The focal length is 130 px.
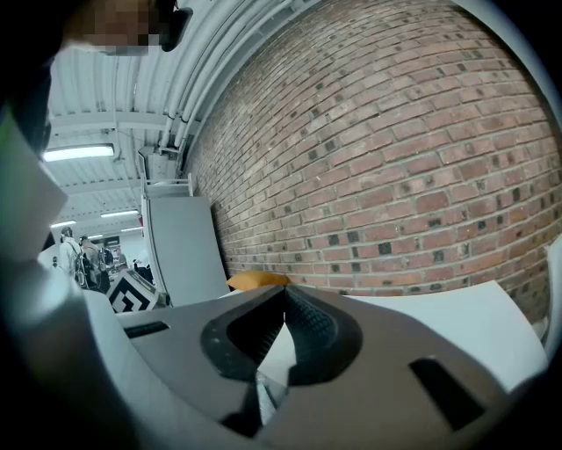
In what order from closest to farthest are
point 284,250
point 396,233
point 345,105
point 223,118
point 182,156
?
point 396,233 < point 345,105 < point 284,250 < point 223,118 < point 182,156

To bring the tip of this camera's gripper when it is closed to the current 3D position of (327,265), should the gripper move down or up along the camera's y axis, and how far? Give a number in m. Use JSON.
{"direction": "down", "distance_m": 0.132}

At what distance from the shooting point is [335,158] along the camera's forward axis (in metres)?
0.453

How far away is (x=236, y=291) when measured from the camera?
0.785m

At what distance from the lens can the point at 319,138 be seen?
18.82 inches

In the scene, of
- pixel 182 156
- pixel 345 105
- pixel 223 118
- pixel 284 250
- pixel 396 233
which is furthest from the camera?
pixel 182 156

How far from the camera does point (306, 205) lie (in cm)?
56.3

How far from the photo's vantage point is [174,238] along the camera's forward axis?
83.5 centimetres

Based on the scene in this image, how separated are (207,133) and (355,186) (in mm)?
1625

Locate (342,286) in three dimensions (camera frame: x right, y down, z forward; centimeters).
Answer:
(25.0, 26.9, 49.5)

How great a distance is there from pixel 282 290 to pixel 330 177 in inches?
18.77

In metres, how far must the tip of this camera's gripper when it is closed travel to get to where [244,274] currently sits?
0.695

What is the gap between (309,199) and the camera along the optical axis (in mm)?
548

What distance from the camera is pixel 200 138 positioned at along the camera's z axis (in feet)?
4.569

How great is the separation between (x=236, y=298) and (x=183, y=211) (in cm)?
115.1

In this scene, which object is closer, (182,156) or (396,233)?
(396,233)

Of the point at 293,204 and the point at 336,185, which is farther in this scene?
the point at 293,204

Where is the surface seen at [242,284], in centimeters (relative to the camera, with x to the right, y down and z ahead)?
(-22.4, 34.7, 68.8)

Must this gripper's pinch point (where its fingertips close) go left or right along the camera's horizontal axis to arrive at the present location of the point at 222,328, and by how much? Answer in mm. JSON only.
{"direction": "left", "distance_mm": 21}

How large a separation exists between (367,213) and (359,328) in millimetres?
448

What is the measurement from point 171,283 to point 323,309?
3.732ft

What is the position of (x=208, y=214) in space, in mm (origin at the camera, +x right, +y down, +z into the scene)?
(-658, -73, 1087)

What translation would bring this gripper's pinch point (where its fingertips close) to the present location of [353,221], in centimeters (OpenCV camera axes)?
(26.1, -5.4, 33.9)

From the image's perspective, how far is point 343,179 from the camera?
447mm

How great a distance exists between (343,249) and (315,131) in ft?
1.609

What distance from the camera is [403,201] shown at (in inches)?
13.01

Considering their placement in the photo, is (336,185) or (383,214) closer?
(383,214)
